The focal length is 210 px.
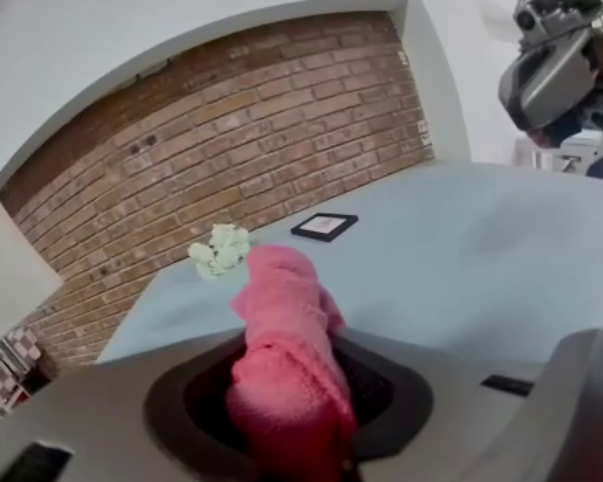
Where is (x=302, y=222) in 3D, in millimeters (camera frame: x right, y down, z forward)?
(3, -53, 588)

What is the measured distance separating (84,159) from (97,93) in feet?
0.807

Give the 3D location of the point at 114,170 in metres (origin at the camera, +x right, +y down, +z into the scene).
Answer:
(-0.639, -0.240, 0.516)

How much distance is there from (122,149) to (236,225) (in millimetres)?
488

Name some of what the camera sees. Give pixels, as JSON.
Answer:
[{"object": "pink cloth", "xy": [288, 362]}]

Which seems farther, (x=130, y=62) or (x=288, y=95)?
(x=288, y=95)

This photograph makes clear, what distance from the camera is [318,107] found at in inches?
25.18

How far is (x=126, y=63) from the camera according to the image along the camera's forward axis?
1.095 ft

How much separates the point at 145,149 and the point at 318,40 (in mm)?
722

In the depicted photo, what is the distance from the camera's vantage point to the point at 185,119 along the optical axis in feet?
1.766

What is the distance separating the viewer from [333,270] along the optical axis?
1.238 feet

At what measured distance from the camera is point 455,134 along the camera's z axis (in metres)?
0.663

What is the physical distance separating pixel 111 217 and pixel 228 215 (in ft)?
1.461

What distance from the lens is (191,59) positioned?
0.471m

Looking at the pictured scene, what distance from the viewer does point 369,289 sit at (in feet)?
1.014

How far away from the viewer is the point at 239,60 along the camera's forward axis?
0.518 m

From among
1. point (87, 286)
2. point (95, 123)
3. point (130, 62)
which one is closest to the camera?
point (130, 62)

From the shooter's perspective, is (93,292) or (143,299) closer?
(143,299)
